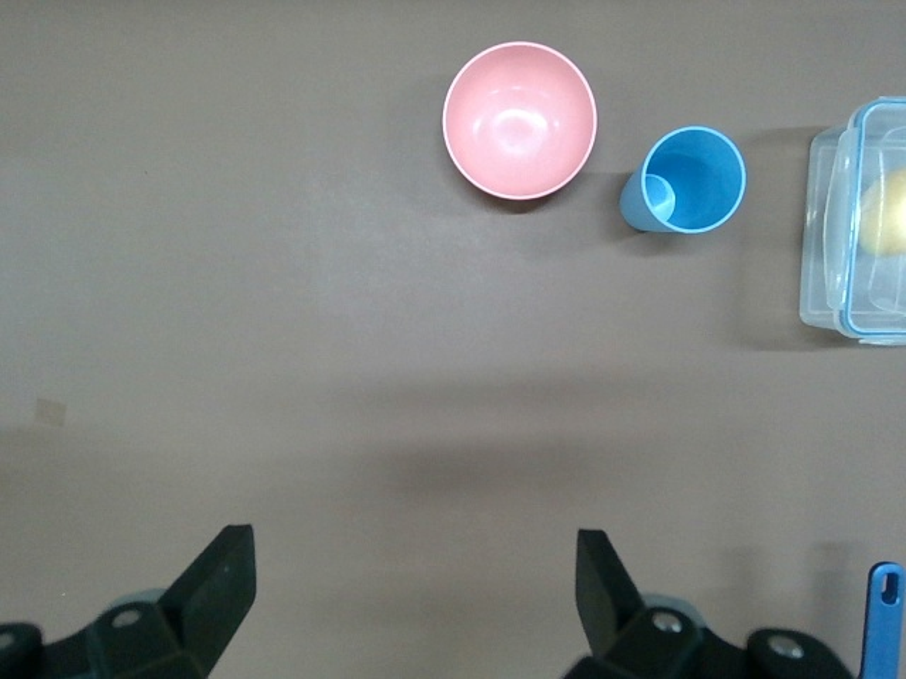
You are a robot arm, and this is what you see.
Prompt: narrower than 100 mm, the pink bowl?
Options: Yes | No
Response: No

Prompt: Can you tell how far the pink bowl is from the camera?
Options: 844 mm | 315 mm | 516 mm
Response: 516 mm

